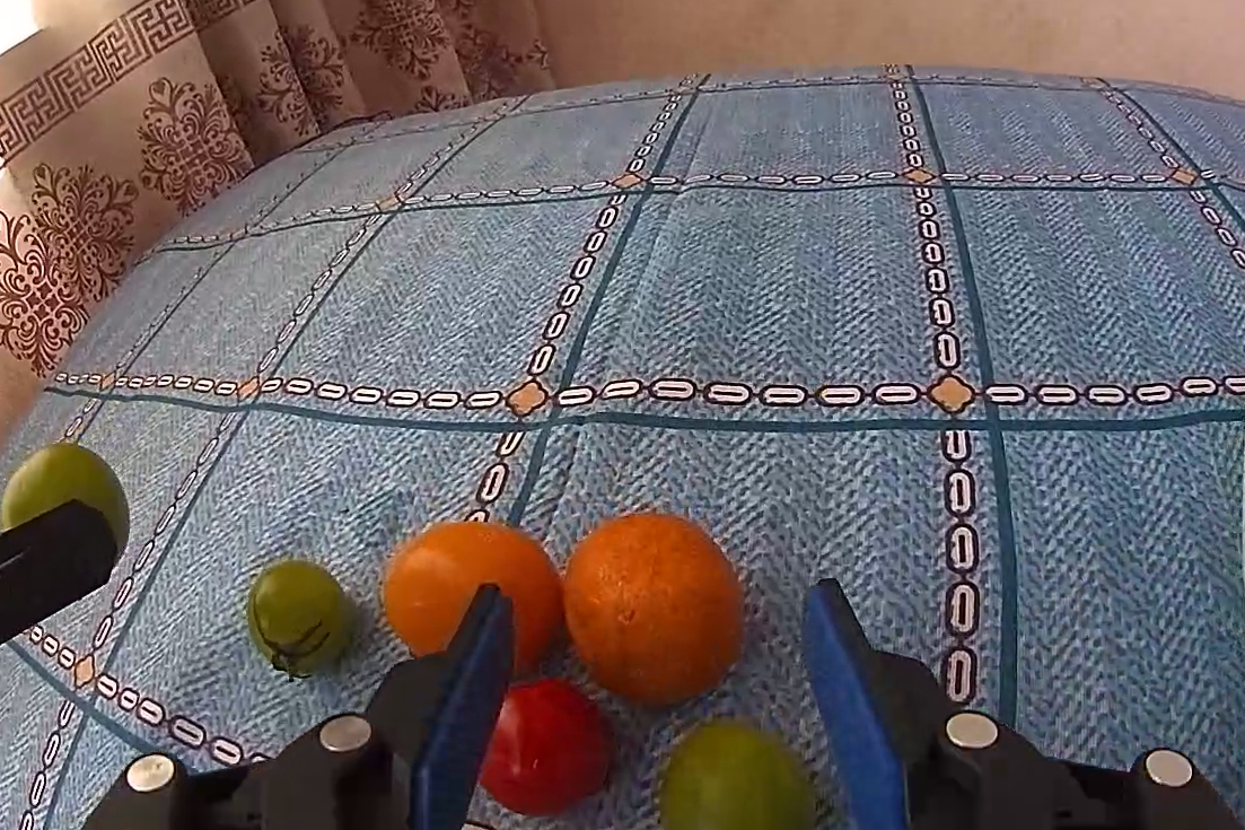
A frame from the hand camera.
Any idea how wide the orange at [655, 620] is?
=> 36 millimeters
